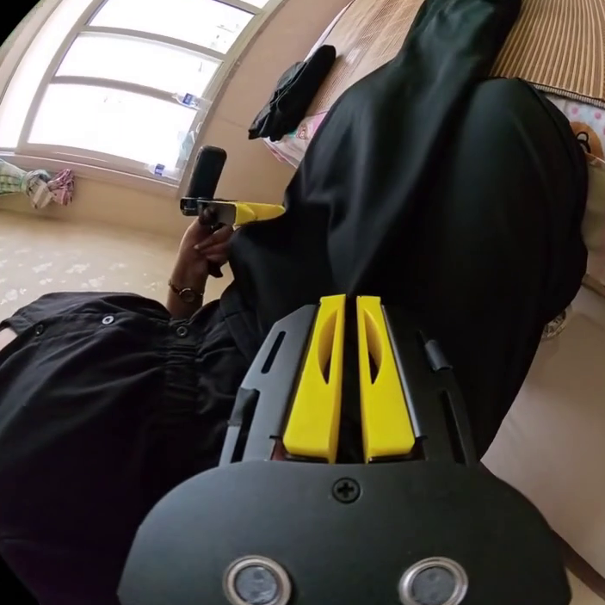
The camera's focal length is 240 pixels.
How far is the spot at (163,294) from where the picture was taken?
around 97.5cm
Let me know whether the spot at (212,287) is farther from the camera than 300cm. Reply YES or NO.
NO
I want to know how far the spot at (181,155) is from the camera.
around 137.9cm
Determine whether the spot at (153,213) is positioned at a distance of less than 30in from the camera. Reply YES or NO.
NO
